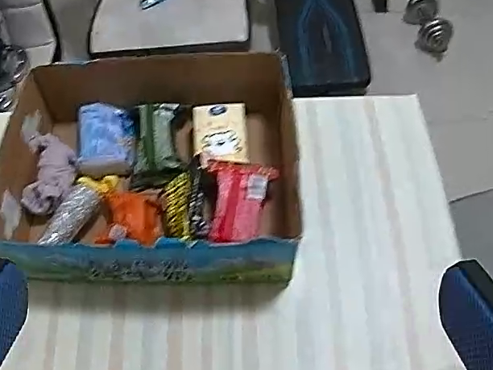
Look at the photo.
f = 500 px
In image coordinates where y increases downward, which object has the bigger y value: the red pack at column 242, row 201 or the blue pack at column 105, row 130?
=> the red pack
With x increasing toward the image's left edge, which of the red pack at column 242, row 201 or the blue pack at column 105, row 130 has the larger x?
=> the blue pack
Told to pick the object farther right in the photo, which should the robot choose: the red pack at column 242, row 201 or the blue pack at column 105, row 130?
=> the red pack
